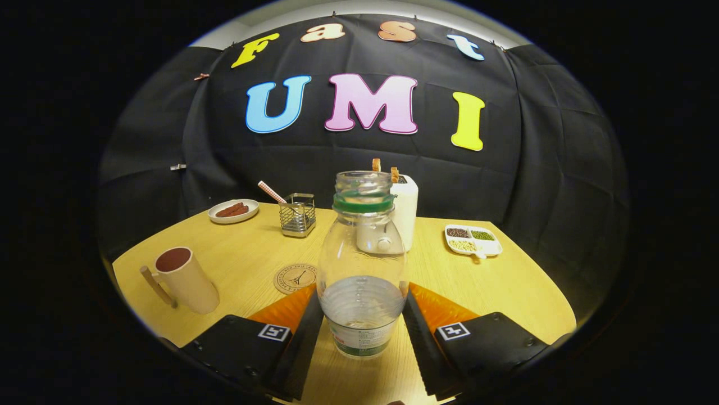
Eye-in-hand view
Distance of the point at (468, 166) from the lens? Answer in cm. Leave out the unit. Answer: 65.1
Say whether the point at (361, 125) sits closer to the lens than the table at (505, 281) does. Answer: no
What is the distance between the camera and the point at (293, 215)? Answer in cm. Leave out the unit. Answer: 43.2
What's the 3D distance the point at (469, 216) to the table at (505, 281)? Answer in cm. Leave out the unit. Answer: 51.8
Between the point at (299, 298) and the point at (476, 242), which is further from where the shot was taken? Answer: point at (476, 242)
depth from camera for the point at (383, 101)
Answer in cm. Leave out the unit. Answer: 57.7
Along the viewing direction, how far away is the point at (469, 216)? Answer in cm. Leave out the unit. Answer: 72.5
